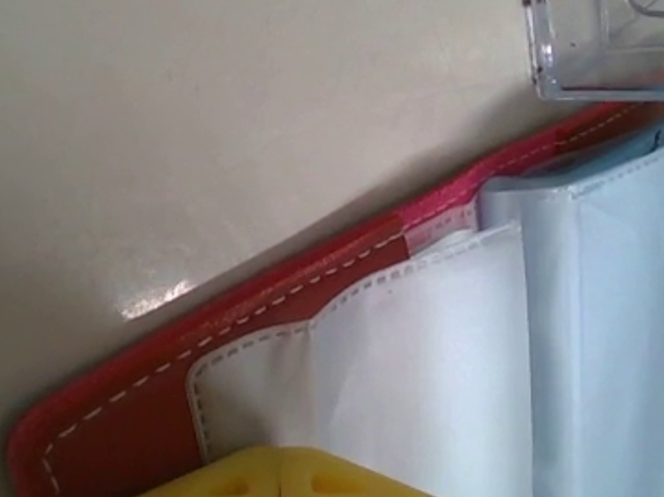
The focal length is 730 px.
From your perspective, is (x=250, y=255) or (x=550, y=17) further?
(x=550, y=17)

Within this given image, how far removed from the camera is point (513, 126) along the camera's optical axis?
125mm

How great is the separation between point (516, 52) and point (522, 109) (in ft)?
0.033

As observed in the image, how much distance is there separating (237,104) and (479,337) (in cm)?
5.3

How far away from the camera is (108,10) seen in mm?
67

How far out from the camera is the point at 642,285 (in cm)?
13.6

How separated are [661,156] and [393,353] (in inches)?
2.39

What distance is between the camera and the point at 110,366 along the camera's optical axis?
0.074 meters

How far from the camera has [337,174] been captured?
9.5cm

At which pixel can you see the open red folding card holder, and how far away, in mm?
[139, 392], 77 mm

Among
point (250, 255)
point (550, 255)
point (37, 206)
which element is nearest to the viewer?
point (37, 206)

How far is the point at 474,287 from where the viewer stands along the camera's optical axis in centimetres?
10.8

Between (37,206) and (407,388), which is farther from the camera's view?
(407,388)

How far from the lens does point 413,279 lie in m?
0.100

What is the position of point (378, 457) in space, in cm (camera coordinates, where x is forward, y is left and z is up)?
(10.2, -0.6, -2.8)

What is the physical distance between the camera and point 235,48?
0.259ft

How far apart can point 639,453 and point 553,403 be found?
0.046 metres

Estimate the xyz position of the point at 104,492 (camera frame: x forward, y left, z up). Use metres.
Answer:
(0.076, 0.024, -0.026)
